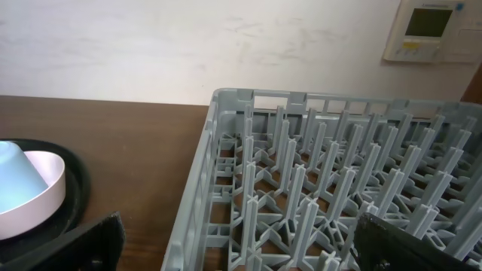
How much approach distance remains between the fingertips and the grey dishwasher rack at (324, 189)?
about 20.6 cm
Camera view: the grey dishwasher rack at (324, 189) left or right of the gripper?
right
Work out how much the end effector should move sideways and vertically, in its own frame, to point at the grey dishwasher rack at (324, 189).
right 11.7 cm and down 13.9 cm
